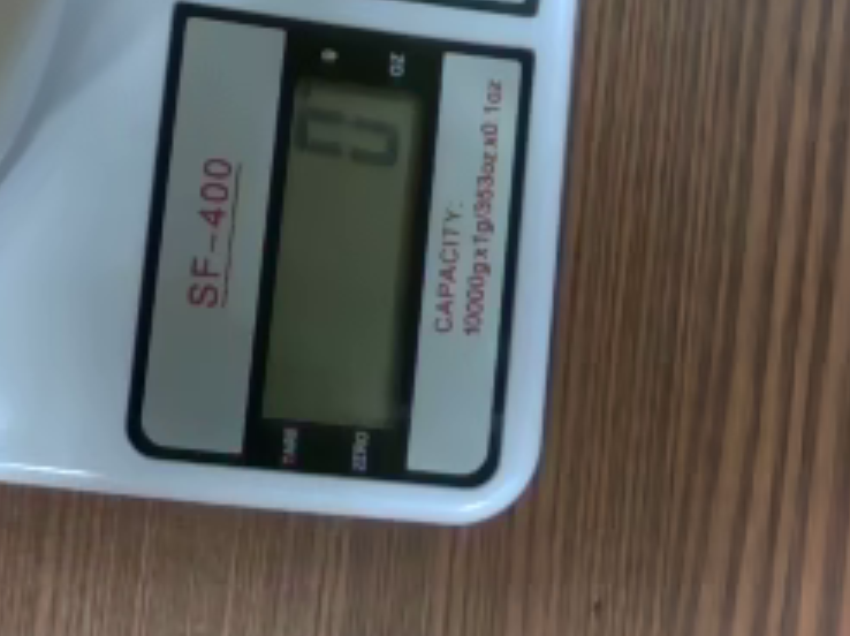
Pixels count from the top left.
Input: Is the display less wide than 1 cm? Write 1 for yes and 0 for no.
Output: 0
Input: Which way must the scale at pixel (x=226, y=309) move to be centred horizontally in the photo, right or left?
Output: Right.
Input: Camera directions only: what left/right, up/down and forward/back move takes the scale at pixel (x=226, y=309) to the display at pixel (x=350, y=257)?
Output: 1.8 cm right, 0.8 cm up, 0.2 cm forward.
